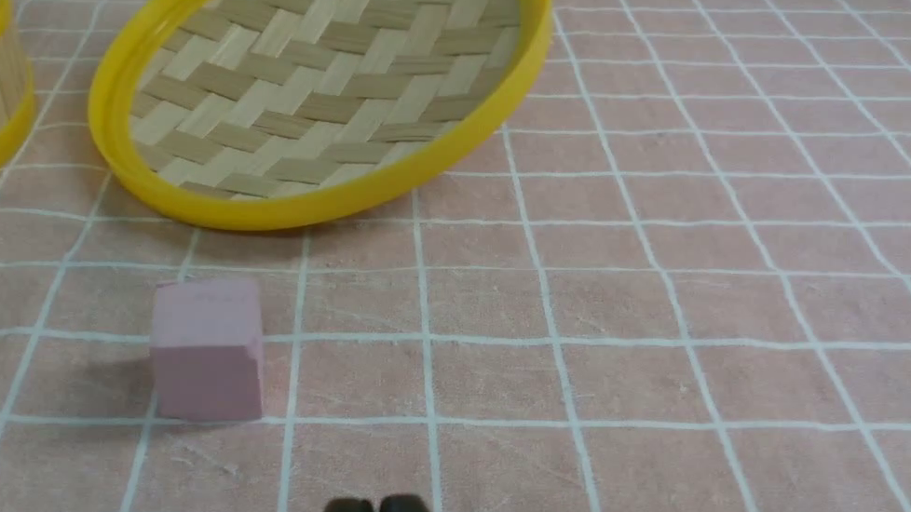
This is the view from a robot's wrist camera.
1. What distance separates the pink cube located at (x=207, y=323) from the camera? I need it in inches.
10.7
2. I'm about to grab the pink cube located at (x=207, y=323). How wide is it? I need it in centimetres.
3.5
